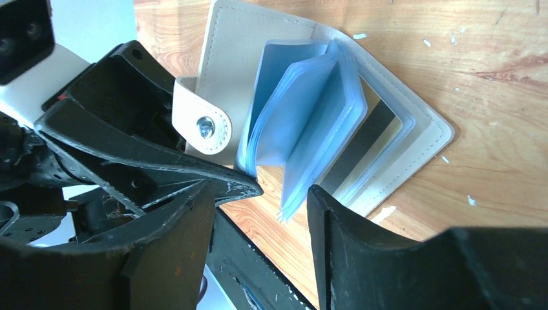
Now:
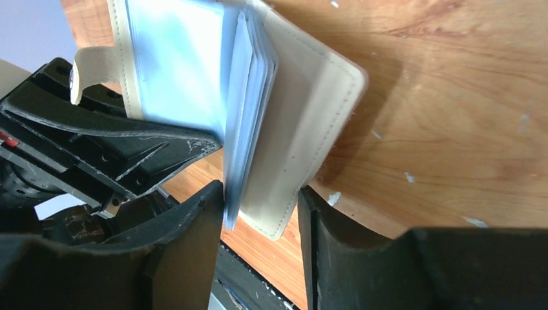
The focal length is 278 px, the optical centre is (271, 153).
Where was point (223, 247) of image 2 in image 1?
[250, 246]
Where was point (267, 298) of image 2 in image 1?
[287, 301]
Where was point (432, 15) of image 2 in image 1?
[521, 65]
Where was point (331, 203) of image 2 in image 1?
[382, 215]
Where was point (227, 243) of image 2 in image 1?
[256, 244]
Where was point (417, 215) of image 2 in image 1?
hidden
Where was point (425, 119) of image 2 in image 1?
[497, 151]
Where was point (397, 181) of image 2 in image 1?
[457, 203]
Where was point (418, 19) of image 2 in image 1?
[507, 67]
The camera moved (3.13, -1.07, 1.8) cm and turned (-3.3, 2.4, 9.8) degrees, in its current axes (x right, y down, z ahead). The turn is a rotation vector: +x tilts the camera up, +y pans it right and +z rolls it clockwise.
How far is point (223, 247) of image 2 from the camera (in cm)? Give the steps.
Match in image 1: (250, 246)
Lens distortion: small
Without the rotation = (250, 246) rotated by (3.3, -2.4, -9.8) degrees = (253, 232)
Disparity in x = 253 - 223 = 30 px
Pixels from centre = 253 - 271 = -18 px
Depth = (focal length * move right - pixels from centre * move ahead) / disparity = (278 * 3.13 - (-18) * 1.8) / 30 = (870.14 - (-32.4)) / 30 = 902.54 / 30 = 30.1 cm
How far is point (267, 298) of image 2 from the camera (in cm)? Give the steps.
Match in image 1: (287, 301)
Lens distortion: small
Without the rotation = (287, 301) rotated by (3.3, -2.4, -9.8) degrees = (298, 277)
Disparity in x = 298 - 267 = 31 px
Pixels from centre = 298 - 271 = 27 px
Depth = (focal length * move right - pixels from centre * move ahead) / disparity = (278 * 3.13 - 27 * 1.8) / 31 = (870.14 - 48.6) / 31 = 821.54 / 31 = 26.5 cm
